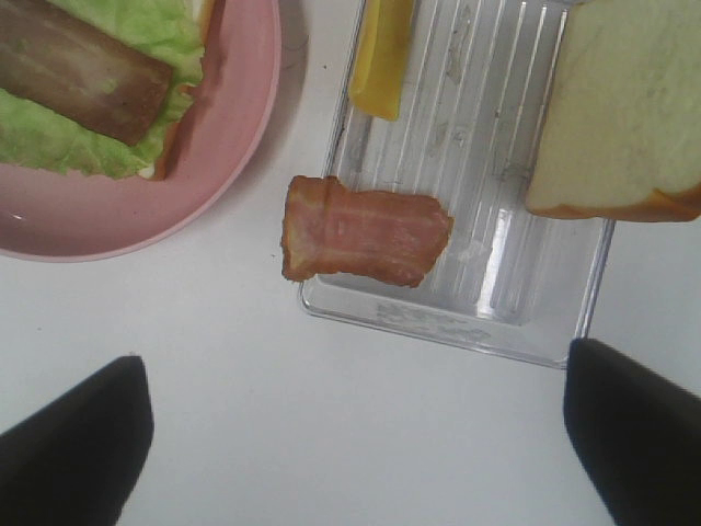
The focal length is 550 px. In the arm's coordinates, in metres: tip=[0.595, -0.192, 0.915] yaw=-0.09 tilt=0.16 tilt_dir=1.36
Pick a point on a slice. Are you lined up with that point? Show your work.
Slice: at (619, 156)
Where the gripper would land: (337, 244)
Gap right in the image ≈ 0.107 m
Gap up in the image ≈ 0.046 m
Image right, in the arm's axes = (cos(yaw), sin(yaw)) = (cos(-0.09), sin(-0.09)) = (0.996, -0.090)
Image up, in the arm's axes = (-sin(yaw), cos(yaw)) = (0.090, 0.996)
Move = gap right × image right + gap up × image up = 0.107 × (0.996, -0.090) + 0.046 × (0.090, 0.996) = (0.111, 0.036) m
Goal = tip + move = (0.595, -0.192) + (0.111, 0.036) = (0.706, -0.156) m
Distance to move = √(0.111² + 0.036²) = 0.117 m
Lined up (within 0.02 m)? 0.117 ≥ 0.02, so no
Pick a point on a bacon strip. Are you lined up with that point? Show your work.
Bacon strip: at (386, 236)
Where the gripper would land: (337, 244)
Gap right in the image ≈ 0.025 m
Gap up in the image ≈ 0.002 m
Image right, in the arm's axes = (cos(yaw), sin(yaw)) = (cos(-0.09), sin(-0.09)) = (0.996, -0.090)
Image up, in the arm's axes = (-sin(yaw), cos(yaw)) = (0.090, 0.996)
Move = gap right × image right + gap up × image up = 0.025 × (0.996, -0.090) + 0.002 × (0.090, 0.996) = (0.025, 0.000) m
Goal = tip + move = (0.595, -0.192) + (0.025, 0.000) = (0.620, -0.192) m
Distance to move = √(0.025² + 0.000²) = 0.025 m
Lined up (within 0.02 m)? 0.025 ≥ 0.02, so no
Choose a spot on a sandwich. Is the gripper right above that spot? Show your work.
Sandwich: at (101, 76)
Where the gripper would land: (337, 244)
Gap right in the image ≈ -0.109 m
Gap up in the image ≈ 0.078 m
Image right, in the arm's axes = (cos(yaw), sin(yaw)) = (cos(-0.09), sin(-0.09)) = (0.996, -0.090)
Image up, in the arm's axes = (-sin(yaw), cos(yaw)) = (0.090, 0.996)
Move = gap right × image right + gap up × image up = -0.109 × (0.996, -0.090) + 0.078 × (0.090, 0.996) = (-0.102, 0.087) m
Goal = tip + move = (0.595, -0.192) + (-0.102, 0.087) = (0.493, -0.105) m
Distance to move = √((-0.102)² + 0.087²) = 0.134 m
Lined up (within 0.02 m)? 0.134 ≥ 0.02, so no
